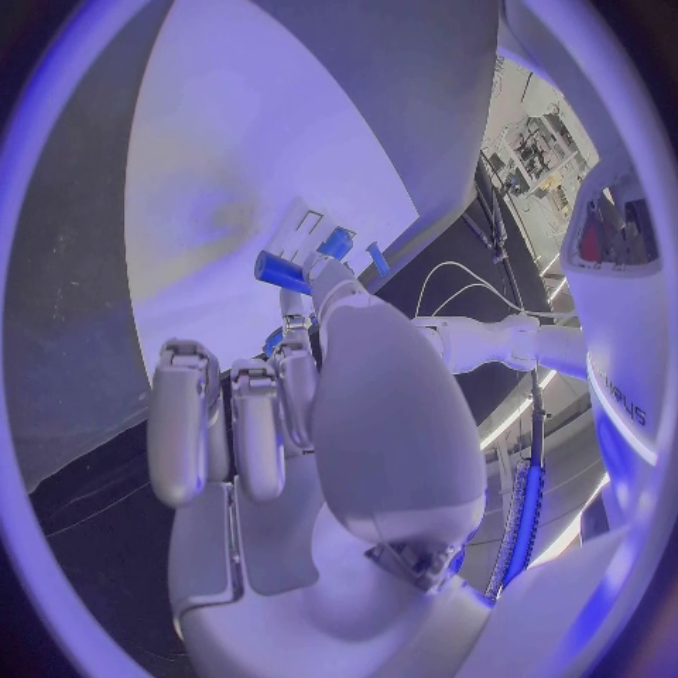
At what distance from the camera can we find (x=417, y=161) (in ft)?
0.545

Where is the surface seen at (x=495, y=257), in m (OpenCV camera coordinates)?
(0.613, -0.242, 0.538)

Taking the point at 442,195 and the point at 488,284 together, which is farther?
the point at 488,284

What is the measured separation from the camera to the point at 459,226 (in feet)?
1.908

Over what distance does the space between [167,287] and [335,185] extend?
5.85 inches

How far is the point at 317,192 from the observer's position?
13.6 cm

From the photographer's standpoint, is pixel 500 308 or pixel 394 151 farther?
pixel 500 308

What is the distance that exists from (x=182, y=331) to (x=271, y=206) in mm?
138

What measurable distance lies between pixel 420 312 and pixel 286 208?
0.700 meters

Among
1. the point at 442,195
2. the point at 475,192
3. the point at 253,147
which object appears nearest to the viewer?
the point at 253,147

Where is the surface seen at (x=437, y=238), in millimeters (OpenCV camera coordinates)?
(397, -304, 622)

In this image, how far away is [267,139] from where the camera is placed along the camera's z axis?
78 mm

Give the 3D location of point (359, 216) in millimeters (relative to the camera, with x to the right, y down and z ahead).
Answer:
(31, -111, 201)

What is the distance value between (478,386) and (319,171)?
1044mm

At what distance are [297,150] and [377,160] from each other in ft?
0.270

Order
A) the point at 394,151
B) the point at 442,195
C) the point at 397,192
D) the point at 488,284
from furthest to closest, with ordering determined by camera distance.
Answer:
the point at 488,284 → the point at 442,195 → the point at 397,192 → the point at 394,151

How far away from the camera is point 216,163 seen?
0.235 feet

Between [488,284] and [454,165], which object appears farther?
[488,284]

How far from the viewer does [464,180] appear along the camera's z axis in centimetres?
27.8

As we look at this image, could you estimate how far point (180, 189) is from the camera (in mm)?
68

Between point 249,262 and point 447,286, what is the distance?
72.1 cm

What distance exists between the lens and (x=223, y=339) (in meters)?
0.244

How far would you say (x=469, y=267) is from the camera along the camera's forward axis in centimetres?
59.8
